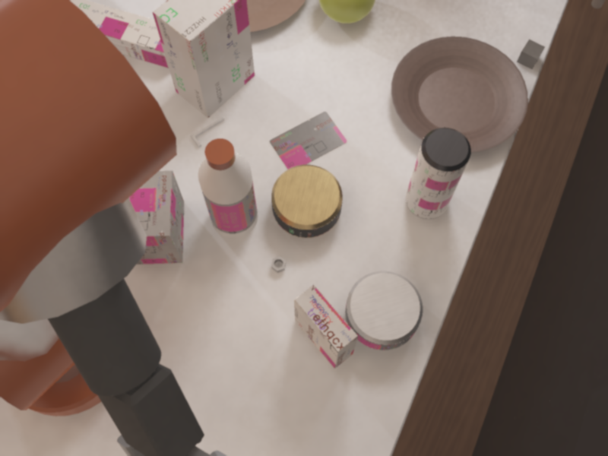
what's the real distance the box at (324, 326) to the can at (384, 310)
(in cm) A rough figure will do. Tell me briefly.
Just about 9 cm.
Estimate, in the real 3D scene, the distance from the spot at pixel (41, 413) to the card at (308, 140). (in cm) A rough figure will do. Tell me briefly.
Around 45 cm, point to point.
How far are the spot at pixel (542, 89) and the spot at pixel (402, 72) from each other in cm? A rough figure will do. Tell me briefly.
The distance is about 100 cm.
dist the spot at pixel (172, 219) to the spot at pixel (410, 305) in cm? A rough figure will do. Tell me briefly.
I'd say 28 cm.
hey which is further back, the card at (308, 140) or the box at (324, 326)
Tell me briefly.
The card, it's more distant.
